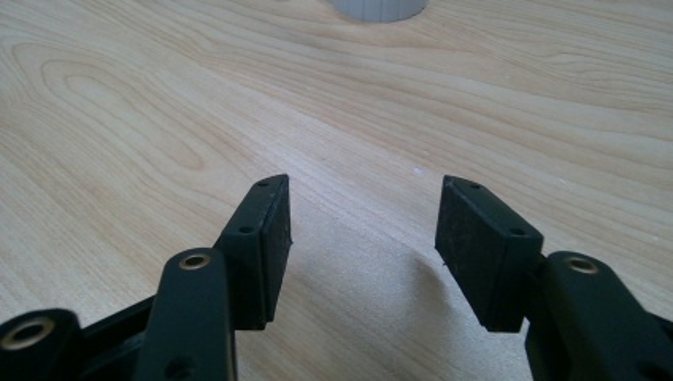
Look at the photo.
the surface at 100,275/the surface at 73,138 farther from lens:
The surface at 73,138
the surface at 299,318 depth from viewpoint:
10 centimeters
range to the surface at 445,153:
14 centimeters
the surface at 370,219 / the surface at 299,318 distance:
4 centimeters
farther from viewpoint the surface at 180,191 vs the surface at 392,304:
The surface at 180,191
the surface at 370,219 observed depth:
12 centimeters
